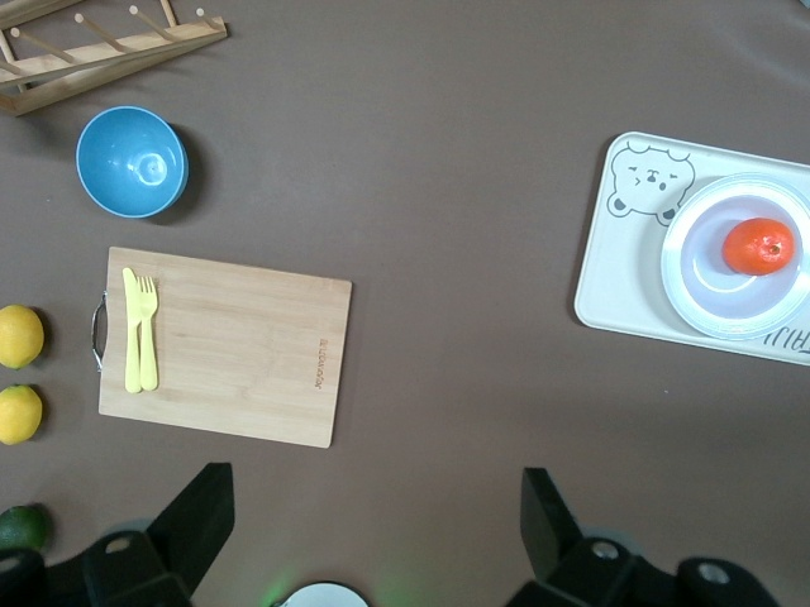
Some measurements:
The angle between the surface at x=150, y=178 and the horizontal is 4 degrees.
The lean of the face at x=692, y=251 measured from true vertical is 89 degrees.
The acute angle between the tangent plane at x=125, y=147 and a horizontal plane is 27 degrees.
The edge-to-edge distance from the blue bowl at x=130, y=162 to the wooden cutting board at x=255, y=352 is 4.8 centimetres.
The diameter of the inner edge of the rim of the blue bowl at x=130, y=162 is 12.2 centimetres.
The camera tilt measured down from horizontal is 83 degrees.
